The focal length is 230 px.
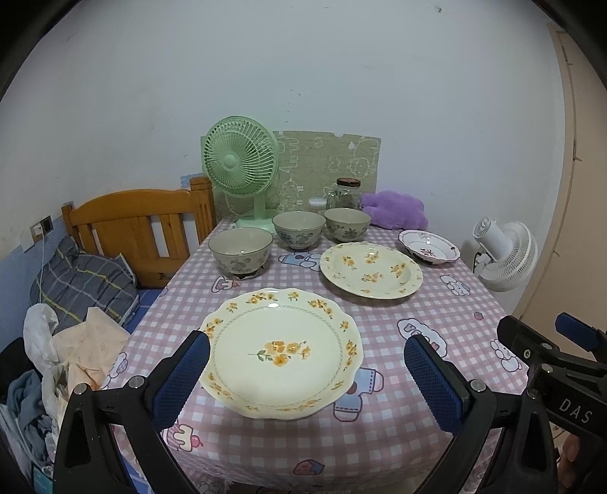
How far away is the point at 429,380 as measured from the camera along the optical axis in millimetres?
80

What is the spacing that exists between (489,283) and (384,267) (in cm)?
53.5

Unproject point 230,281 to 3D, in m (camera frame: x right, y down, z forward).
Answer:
(-0.148, 0.031, 0.438)

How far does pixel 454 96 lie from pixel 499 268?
0.632 metres

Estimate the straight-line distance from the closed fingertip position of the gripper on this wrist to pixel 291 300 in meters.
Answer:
0.230

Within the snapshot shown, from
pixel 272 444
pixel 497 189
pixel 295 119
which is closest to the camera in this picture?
pixel 272 444

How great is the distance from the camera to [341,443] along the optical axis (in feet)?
0.626

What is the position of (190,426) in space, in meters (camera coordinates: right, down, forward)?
(-0.130, 0.181, 0.192)

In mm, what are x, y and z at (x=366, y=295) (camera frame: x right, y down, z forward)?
(96, 48, 363)

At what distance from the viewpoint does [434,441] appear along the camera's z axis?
177 mm

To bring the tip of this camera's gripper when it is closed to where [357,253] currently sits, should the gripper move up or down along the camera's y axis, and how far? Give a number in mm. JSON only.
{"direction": "up", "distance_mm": 62}

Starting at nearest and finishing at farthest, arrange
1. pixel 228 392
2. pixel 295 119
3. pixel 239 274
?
pixel 228 392 < pixel 239 274 < pixel 295 119

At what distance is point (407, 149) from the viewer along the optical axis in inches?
25.74

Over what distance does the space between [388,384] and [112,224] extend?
112.5 centimetres

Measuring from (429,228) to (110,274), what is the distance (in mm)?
1295

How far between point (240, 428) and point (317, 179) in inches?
27.57

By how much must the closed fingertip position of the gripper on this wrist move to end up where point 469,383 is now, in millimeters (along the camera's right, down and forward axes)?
(61, 9, -68)

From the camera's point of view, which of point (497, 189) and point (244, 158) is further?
point (497, 189)

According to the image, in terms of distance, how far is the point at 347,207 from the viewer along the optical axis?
0.654m

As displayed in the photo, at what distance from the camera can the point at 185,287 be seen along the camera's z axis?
0.411 metres

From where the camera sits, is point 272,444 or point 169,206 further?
point 169,206

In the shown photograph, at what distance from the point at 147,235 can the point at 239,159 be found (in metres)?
0.594

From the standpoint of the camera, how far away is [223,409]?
21.9 cm

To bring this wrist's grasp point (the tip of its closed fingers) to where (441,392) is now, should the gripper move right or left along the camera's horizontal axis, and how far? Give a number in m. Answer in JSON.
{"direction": "right", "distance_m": 0.052}

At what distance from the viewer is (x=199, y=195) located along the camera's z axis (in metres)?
0.703

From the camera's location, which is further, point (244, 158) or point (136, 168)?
point (136, 168)

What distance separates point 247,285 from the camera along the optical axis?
427 millimetres
